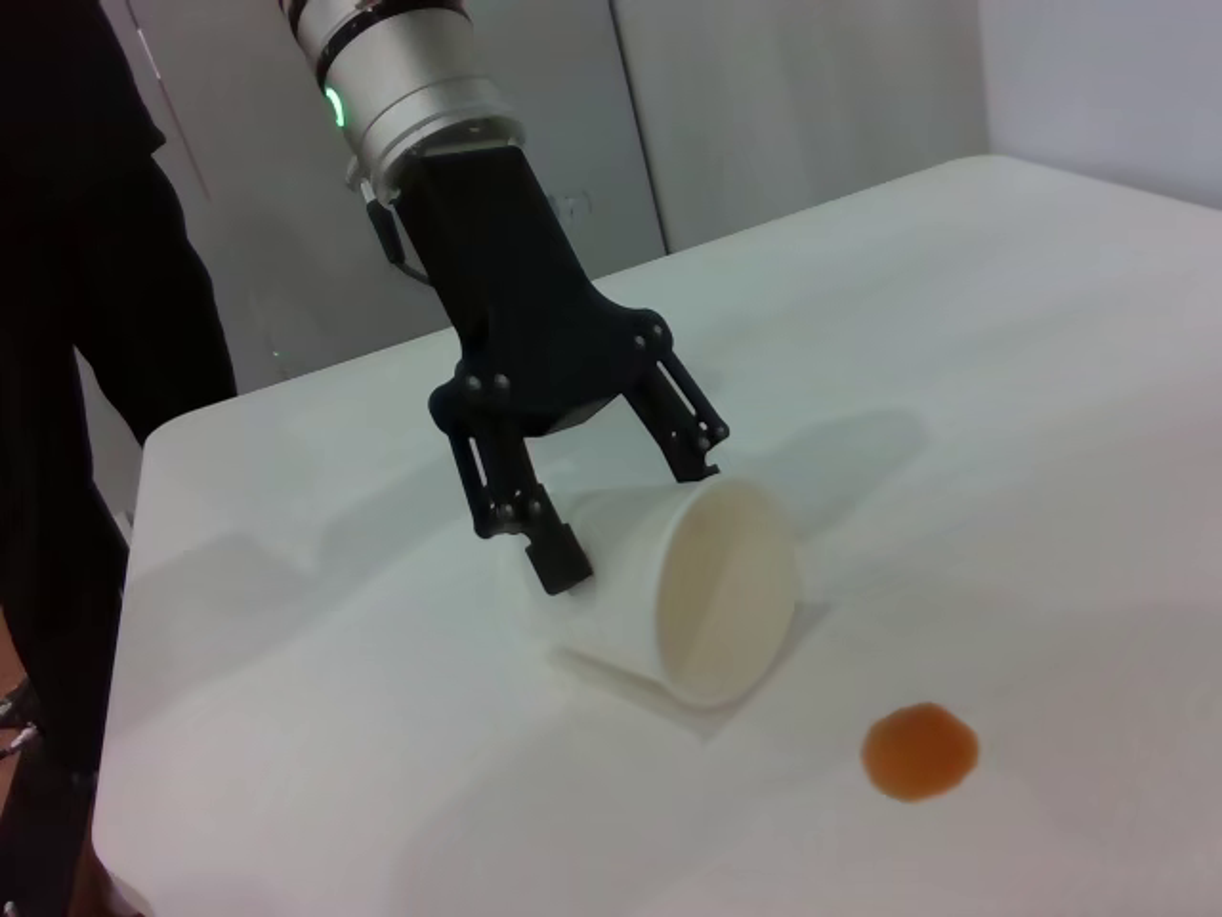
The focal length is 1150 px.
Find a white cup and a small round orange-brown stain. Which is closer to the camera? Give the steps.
White cup: at (707, 625), depth ≈ 38.0 cm
Small round orange-brown stain: at (919, 753), depth ≈ 33.7 cm
Comparison: 33.7 < 38.0
Closer to the camera: small round orange-brown stain
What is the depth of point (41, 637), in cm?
144.2
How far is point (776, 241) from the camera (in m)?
0.767
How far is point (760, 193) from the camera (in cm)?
168.8
